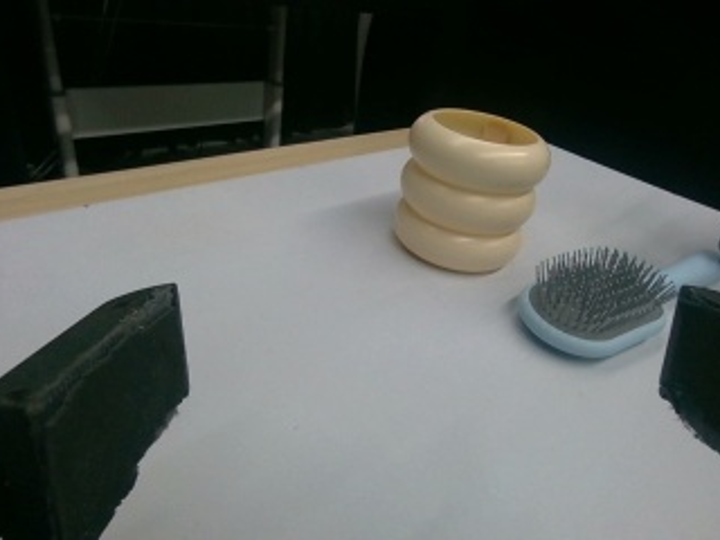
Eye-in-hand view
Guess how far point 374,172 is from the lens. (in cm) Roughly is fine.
51
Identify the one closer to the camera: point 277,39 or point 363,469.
point 363,469
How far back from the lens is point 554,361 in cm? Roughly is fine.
30
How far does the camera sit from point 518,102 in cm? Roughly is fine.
116
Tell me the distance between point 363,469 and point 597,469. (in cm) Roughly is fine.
12
